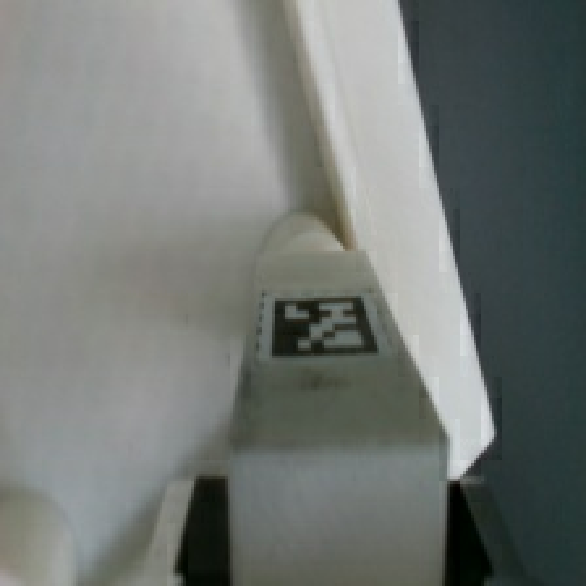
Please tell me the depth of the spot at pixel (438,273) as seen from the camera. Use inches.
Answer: Somewhere near 5 in.
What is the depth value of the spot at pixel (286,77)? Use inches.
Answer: The depth is 6 in.
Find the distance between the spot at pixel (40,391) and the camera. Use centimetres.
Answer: The camera is 14 cm from the spot at pixel (40,391).
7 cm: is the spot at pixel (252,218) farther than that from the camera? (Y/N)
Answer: Y
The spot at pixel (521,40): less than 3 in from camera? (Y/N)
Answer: N
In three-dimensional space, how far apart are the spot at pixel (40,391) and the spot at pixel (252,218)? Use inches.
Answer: Straight line: 3 in.
